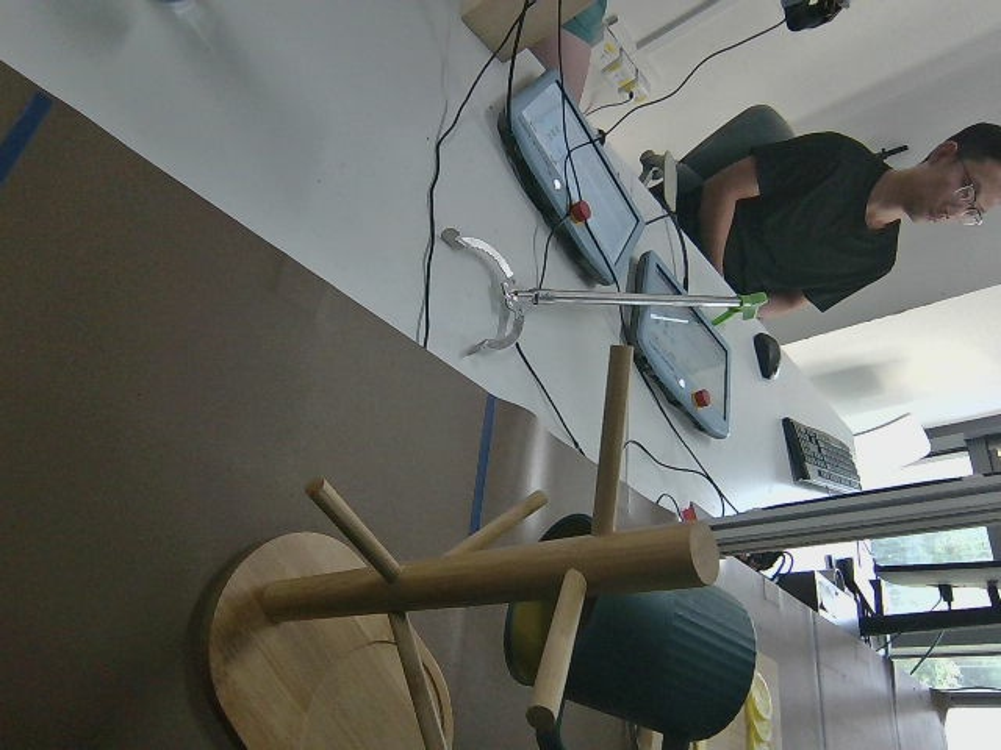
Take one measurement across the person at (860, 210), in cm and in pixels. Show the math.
Actual size ~ 39.9 cm
Edges: (816, 132), (892, 265)
Apparent size = sqrt((892 - 816)**2 + (265 - 132)**2) = 153 px
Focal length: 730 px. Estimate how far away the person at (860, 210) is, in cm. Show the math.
Depth = focal length * actual size / apparent size = 730 * 39.9 / 153 = 190.4 cm
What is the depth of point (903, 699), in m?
1.400
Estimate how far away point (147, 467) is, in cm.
41.1
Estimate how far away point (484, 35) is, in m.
1.031
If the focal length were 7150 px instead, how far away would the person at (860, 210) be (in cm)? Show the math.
Depth = focal length * actual size / apparent size = 7150 * 39.9 / 153 = 1864.6 cm
